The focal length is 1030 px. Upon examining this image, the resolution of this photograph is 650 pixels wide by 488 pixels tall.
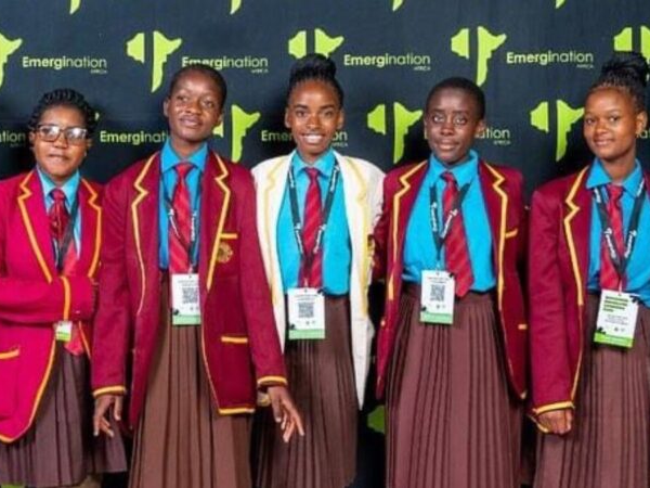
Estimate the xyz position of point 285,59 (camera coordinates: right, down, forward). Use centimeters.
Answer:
(-14, -67, 378)

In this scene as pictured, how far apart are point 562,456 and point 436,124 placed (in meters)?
1.03

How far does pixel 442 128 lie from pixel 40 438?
1444 millimetres

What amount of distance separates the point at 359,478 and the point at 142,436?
1.09m

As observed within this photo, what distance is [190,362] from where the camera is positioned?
293 cm

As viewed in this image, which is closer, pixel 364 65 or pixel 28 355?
pixel 28 355

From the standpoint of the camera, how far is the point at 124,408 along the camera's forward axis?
298 centimetres

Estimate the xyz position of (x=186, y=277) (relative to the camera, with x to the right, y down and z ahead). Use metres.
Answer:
(-0.38, 0.09, 2.90)

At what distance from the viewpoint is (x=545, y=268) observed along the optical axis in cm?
285

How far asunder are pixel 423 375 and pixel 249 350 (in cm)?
50

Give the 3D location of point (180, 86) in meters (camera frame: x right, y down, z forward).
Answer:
(-0.42, -0.46, 3.04)

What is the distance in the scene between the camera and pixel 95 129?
3.85m

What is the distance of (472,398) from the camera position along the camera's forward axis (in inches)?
116

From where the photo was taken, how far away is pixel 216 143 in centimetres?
382

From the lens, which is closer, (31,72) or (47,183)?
(47,183)

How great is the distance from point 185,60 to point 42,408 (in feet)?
4.74

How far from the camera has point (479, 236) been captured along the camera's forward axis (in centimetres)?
296

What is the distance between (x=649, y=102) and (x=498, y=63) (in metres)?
0.56

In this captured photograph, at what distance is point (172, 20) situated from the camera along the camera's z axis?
383cm

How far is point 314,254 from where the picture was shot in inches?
121
